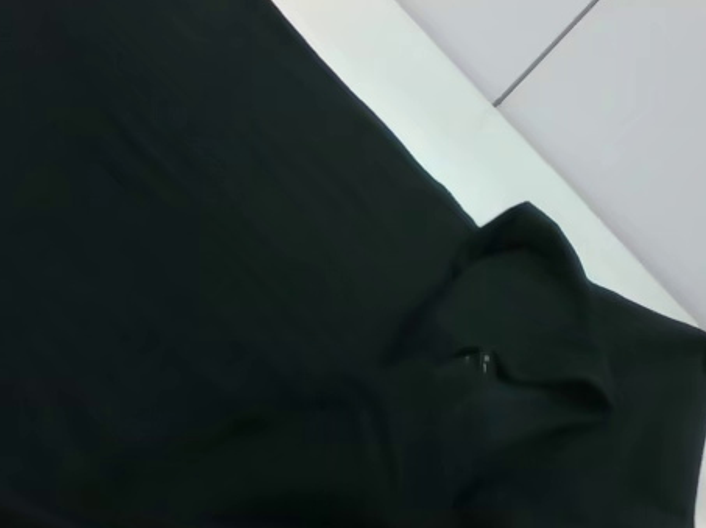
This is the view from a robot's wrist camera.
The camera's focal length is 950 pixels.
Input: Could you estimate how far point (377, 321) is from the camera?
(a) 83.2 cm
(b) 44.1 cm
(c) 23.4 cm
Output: (b)
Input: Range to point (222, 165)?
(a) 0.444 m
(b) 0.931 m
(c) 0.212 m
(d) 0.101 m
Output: (a)
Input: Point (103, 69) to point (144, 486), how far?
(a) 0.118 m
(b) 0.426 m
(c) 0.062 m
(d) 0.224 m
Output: (d)
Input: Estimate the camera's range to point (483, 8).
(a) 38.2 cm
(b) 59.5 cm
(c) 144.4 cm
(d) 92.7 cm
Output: (d)
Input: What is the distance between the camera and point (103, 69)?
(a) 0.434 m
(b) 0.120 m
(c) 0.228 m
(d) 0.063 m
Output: (a)
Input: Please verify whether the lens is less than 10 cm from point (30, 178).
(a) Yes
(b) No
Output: (b)
